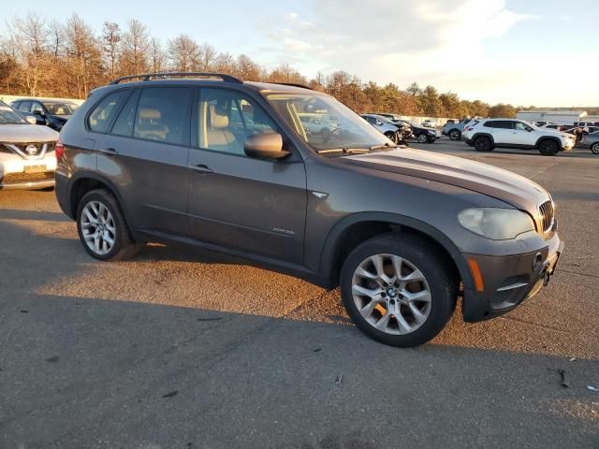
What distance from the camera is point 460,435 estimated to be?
90.2 inches

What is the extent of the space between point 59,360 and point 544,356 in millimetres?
3169

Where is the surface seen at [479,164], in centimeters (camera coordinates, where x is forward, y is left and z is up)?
(400, -158, 53)

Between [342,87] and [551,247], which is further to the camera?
[342,87]

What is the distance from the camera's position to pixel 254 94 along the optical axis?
12.1ft

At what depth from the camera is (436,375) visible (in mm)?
2818

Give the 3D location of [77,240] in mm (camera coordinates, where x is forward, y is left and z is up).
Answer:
(5465, 2665, -196)

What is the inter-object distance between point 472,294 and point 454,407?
27.6 inches

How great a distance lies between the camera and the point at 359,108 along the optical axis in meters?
67.9

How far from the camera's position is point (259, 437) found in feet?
7.38

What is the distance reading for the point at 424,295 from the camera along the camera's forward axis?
2.98 metres

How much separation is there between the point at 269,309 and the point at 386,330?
100 cm

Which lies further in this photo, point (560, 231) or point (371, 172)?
point (560, 231)

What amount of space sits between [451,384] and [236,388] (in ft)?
4.19

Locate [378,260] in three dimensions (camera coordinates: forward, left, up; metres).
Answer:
(3.10, -0.54, -0.25)

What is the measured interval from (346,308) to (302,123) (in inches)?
59.4

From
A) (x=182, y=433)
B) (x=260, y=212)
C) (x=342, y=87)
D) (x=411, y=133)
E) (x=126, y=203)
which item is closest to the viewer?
(x=182, y=433)

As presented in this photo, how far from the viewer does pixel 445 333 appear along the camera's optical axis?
3.33 m

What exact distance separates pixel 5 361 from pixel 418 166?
308 cm

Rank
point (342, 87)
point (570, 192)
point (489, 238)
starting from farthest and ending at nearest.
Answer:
1. point (342, 87)
2. point (570, 192)
3. point (489, 238)

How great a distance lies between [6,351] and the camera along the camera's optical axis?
298 cm

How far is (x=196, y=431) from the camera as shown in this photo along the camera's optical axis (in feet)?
7.47

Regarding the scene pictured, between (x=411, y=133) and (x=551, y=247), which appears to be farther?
(x=411, y=133)
